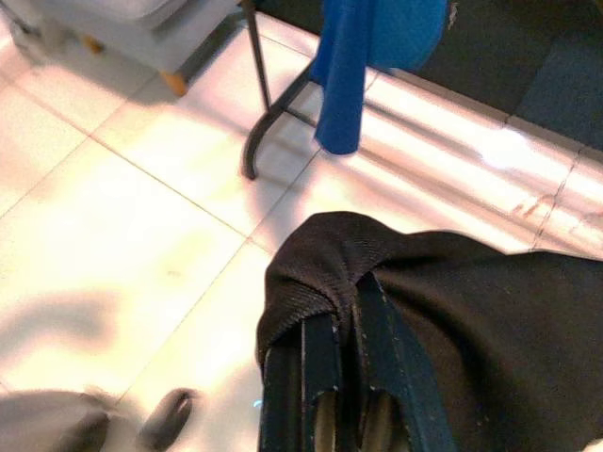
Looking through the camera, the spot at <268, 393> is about 7.1 cm away.
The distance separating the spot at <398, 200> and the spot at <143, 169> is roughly 67.3 cm.
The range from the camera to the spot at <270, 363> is 7.5 cm.
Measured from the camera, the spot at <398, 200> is 90.2 cm away.
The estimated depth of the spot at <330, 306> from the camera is 8.1 cm.
